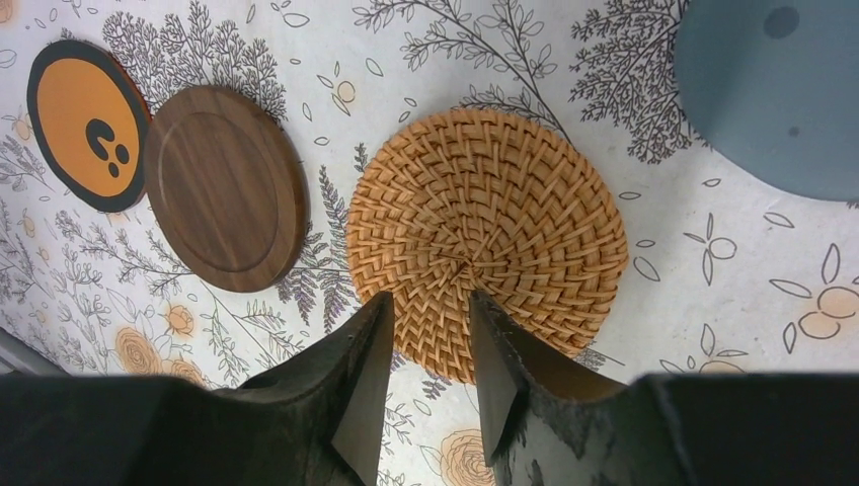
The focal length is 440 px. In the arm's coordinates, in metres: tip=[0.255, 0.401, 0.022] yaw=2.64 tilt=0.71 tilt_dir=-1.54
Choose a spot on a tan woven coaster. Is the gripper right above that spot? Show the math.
Tan woven coaster: pixel (484, 212)
Spot straight below the gripper: (439, 294)
Gap right in the picture ≈ 0.015 m
Gap up in the picture ≈ 0.030 m
Picture right, in the arm's axes = (cos(yaw), sin(yaw)) = (cos(2.64), sin(2.64)) = (-0.877, 0.481)
Picture up, in the arm's axes = (-sin(yaw), cos(yaw)) = (-0.481, -0.877)
Move = gap right × picture right + gap up × picture up = 0.015 × (-0.877, 0.481) + 0.030 × (-0.481, -0.877) = (-0.028, -0.019) m
Goal = tip + move = (0.255, 0.401) + (-0.028, -0.019) = (0.227, 0.382) m
Length of the move = √((-0.028)² + (-0.019)²) = 0.034 m
Lined up (within 0.02 m)? 0.034 ≥ 0.02, so no
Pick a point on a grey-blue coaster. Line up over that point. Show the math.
Grey-blue coaster: pixel (768, 51)
Spot straight below the gripper: (439, 294)
Gap right in the picture ≈ 0.086 m
Gap up in the picture ≈ 0.076 m
Picture right, in the arm's axes = (cos(yaw), sin(yaw)) = (cos(2.64), sin(2.64)) = (-0.877, 0.481)
Picture up, in the arm's axes = (-sin(yaw), cos(yaw)) = (-0.481, -0.877)
Move = gap right × picture right + gap up × picture up = 0.086 × (-0.877, 0.481) + 0.076 × (-0.481, -0.877) = (-0.112, -0.025) m
Goal = tip + move = (0.255, 0.401) + (-0.112, -0.025) = (0.143, 0.376) m
Length of the move = √((-0.112)² + (-0.025)²) = 0.115 m
Already lined up (within 0.02 m)? 0.115 ≥ 0.02, so no
